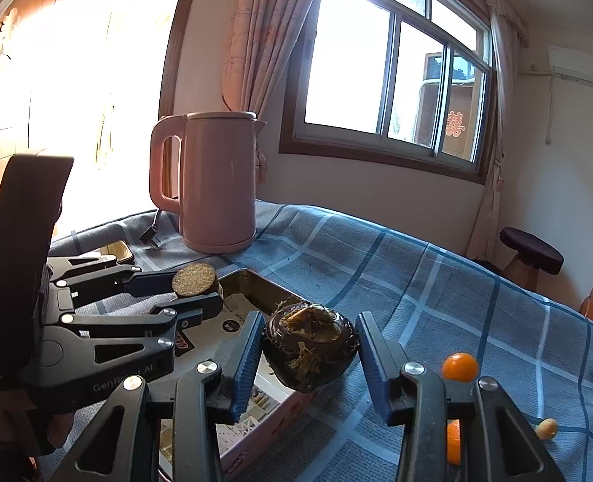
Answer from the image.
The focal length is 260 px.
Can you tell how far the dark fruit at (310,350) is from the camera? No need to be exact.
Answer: About 9 cm.
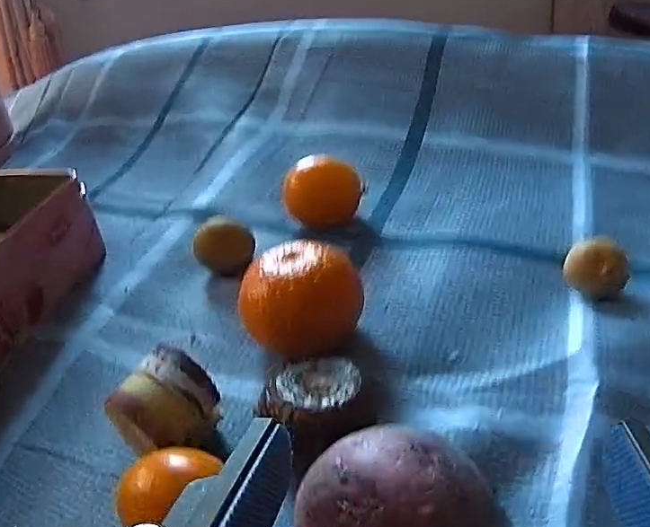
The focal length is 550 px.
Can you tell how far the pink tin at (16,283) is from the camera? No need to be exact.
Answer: About 24 cm.
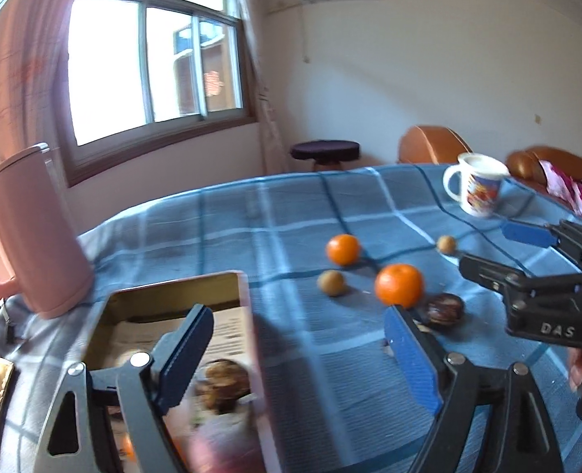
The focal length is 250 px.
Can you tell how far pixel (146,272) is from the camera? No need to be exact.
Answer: About 30 cm.
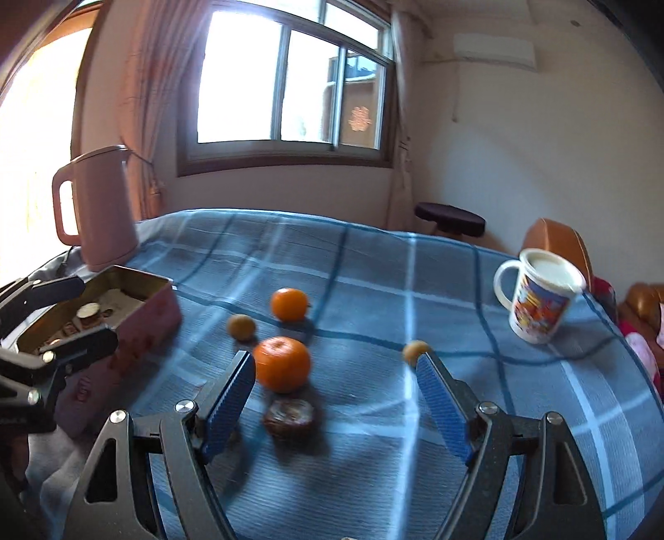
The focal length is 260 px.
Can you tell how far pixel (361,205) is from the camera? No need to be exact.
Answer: About 203 cm.
